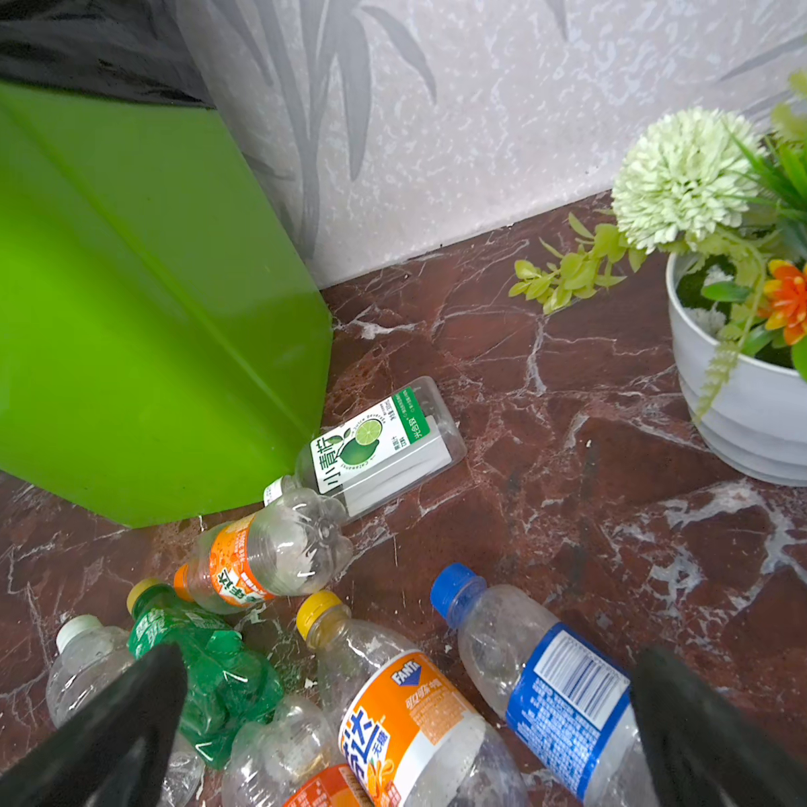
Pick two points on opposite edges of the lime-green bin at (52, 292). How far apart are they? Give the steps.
Actual size ≈ 28.4 cm
Edge pixels: (10, 472), (142, 105)
Apparent size = √((142 − 10)² + (472 − 105)²) = 390 px
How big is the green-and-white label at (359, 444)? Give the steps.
Actual size ≈ 9.3 cm
Edge pixels: (315, 470), (421, 409)
Apparent size = √((421 − 315)² + (470 − 409)²) = 122 px
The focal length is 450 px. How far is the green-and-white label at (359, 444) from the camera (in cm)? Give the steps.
Distance from the camera = focal length × actual size / apparent size = 450 × 9.3 / 122 = 34.3 cm
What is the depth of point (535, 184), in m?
0.50
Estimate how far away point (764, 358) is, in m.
0.20
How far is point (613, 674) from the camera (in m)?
0.20
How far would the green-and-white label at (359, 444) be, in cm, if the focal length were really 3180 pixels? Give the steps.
Distance from the camera = focal length × actual size / apparent size = 3180 × 9.3 / 122 = 242.4 cm
